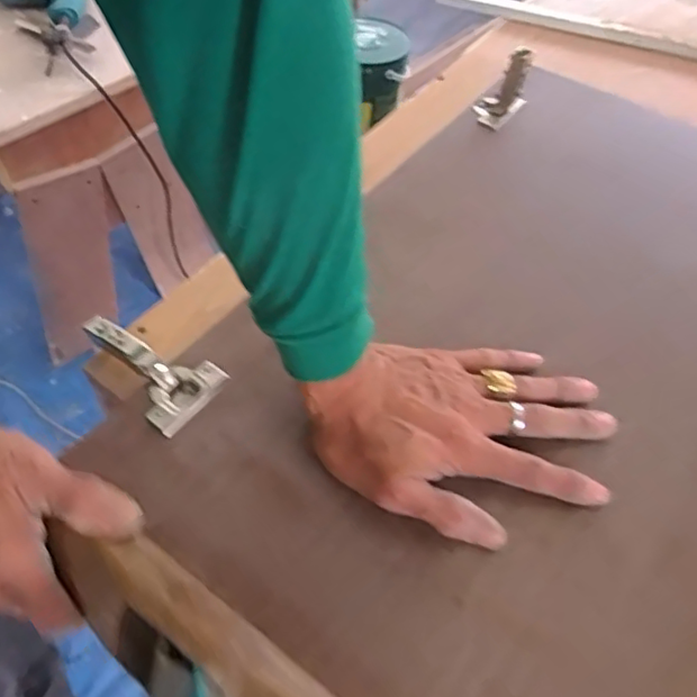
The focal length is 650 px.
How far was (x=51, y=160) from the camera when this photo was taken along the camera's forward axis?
38.65 inches

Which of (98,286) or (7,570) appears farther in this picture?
(98,286)

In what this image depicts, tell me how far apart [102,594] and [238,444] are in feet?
0.411

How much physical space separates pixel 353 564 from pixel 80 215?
0.823m

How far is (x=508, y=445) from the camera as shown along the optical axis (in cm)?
43.2

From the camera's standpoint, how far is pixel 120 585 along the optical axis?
33.9 centimetres

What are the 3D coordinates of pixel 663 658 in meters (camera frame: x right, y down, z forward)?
(0.170, 0.168, 0.392)

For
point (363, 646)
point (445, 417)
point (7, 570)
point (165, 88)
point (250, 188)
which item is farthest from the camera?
point (445, 417)

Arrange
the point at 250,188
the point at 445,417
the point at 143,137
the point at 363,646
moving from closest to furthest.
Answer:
the point at 250,188
the point at 363,646
the point at 445,417
the point at 143,137

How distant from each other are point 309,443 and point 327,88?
0.237 meters

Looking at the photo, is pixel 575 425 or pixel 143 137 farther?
pixel 143 137

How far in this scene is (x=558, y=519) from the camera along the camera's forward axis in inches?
16.89

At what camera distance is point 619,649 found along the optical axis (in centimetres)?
39.2

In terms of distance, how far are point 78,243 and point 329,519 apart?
2.639ft

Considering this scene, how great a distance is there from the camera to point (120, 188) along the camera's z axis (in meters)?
1.029

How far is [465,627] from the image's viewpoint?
391 millimetres

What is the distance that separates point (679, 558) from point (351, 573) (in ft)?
0.659

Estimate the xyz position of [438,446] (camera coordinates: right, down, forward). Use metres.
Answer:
(0.052, 0.058, 0.409)

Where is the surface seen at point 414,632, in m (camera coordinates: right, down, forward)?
(0.034, 0.158, 0.384)

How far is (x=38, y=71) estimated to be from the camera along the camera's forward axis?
89.7 centimetres

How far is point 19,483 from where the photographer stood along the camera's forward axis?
0.350 m

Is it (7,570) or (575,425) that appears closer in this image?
(7,570)

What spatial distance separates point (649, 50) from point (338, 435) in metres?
0.669
